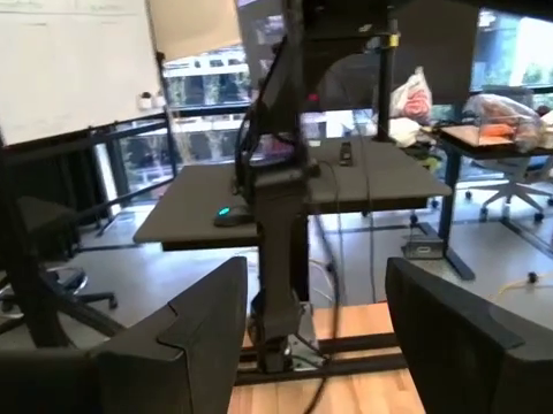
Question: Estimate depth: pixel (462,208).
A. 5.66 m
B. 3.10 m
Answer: B

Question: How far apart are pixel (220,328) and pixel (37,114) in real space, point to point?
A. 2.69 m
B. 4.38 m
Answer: A

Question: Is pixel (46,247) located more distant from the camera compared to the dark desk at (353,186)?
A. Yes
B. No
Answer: A

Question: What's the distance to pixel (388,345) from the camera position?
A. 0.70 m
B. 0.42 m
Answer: A

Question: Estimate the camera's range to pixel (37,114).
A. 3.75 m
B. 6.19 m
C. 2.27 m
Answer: C

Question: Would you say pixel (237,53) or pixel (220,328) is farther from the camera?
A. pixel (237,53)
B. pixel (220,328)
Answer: A

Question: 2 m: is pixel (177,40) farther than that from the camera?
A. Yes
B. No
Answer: A

